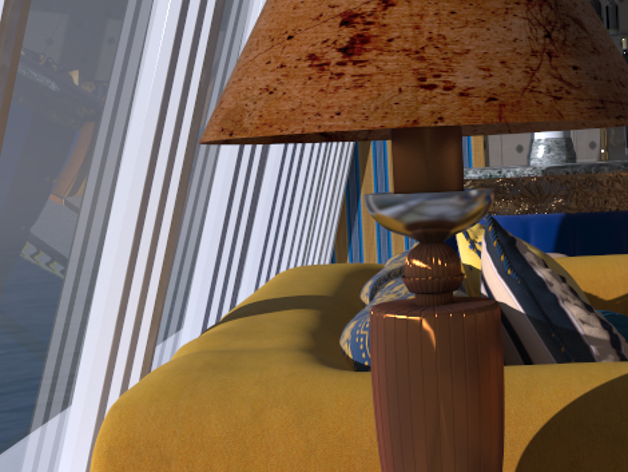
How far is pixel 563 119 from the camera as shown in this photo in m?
0.95

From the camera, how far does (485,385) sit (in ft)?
3.66

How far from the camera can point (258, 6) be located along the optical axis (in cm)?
526

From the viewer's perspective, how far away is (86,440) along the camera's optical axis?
327 cm

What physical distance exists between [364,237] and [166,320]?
10.6m

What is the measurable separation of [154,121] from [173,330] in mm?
17879

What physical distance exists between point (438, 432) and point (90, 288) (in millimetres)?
19679

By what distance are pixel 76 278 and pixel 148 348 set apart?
1741 centimetres

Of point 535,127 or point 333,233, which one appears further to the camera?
point 333,233

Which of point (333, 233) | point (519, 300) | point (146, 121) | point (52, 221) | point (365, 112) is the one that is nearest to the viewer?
point (365, 112)

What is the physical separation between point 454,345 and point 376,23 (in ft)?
1.03

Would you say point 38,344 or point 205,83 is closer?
point 205,83

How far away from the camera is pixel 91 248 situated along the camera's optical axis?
66.8 feet

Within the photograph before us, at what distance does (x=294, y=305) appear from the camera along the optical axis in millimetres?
2033

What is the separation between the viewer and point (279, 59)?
1023mm

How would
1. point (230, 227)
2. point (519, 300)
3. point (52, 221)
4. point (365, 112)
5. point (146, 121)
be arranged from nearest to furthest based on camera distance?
1. point (365, 112)
2. point (519, 300)
3. point (146, 121)
4. point (230, 227)
5. point (52, 221)

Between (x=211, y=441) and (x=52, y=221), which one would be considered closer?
(x=211, y=441)

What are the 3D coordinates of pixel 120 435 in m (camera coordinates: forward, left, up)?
(1.36, 0.22, -0.22)

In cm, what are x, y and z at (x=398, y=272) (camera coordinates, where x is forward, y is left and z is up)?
(222, -16, -7)

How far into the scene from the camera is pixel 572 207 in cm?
403

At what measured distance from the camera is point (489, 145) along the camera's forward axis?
34.8 ft

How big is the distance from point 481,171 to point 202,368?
2.70 m

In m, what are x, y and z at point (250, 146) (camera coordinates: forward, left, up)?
(4.70, 0.25, 0.35)
